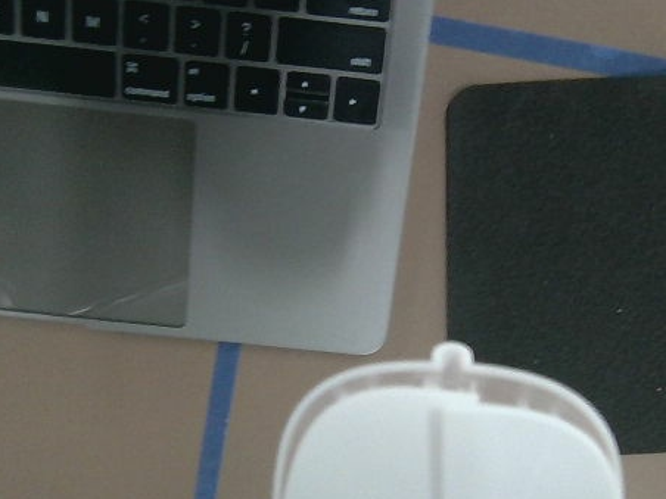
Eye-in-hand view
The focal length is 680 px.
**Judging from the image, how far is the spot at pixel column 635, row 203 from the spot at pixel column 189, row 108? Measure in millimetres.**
184 mm

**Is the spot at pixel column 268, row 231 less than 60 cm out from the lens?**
yep

